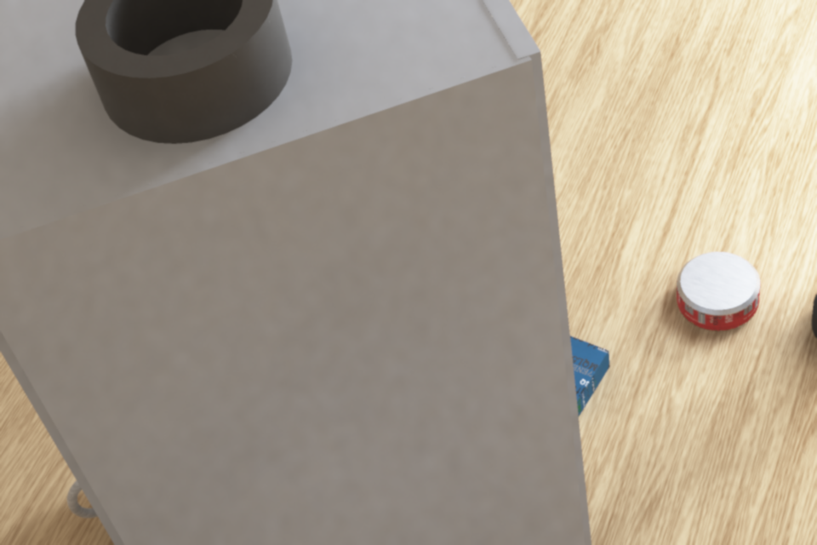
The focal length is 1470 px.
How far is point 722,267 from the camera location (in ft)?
5.037

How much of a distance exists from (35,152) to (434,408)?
33.1 centimetres

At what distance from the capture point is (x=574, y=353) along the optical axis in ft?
4.918

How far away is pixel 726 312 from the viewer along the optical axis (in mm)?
1501

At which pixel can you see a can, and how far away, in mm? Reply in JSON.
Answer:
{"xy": [718, 291], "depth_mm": 1516}

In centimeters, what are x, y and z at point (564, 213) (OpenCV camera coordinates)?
(17.6, -6.7, 166.4)

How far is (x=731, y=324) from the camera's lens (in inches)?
59.60

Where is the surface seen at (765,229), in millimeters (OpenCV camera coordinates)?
(389, -47, 1606)

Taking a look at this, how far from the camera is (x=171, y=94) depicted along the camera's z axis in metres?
0.769

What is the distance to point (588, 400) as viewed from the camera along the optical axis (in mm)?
1493

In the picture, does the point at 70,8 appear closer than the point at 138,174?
No

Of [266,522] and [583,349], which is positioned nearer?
[266,522]

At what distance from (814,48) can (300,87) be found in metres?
1.121

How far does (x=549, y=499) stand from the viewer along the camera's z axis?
3.697 ft

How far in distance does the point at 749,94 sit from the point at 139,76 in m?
1.125

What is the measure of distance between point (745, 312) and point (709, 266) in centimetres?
6.4

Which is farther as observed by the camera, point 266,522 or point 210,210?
point 266,522

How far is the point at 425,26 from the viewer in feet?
2.721
